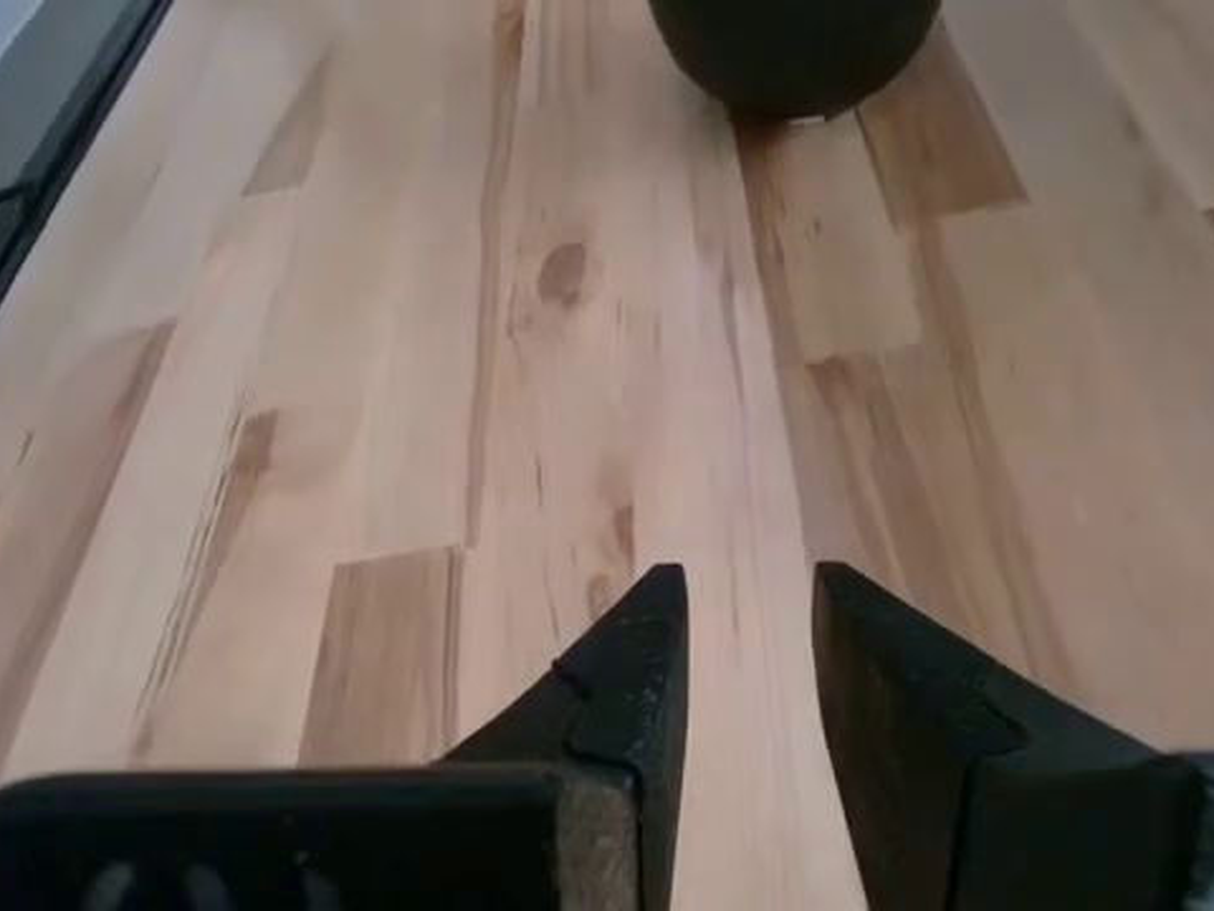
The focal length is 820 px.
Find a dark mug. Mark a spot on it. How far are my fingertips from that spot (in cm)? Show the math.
Where the fingertips would meet: at (751, 600), depth ≈ 10.9 cm
Dark mug: at (790, 59), depth ≈ 26.7 cm
Forward = object depth − fingertip depth = 26.7 − 10.9 = 15.8 cm
Right of the fingertips ≈ 2.8 cm
Down from the fingertips ≈ -14.9 cm
Distance = √(forward² + right² + down²) = √(15.8² + 2.8² + (-14.9)²) = 21.9 cm
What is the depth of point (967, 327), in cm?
23.7
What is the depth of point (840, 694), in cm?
9.0
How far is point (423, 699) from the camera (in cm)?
20.6
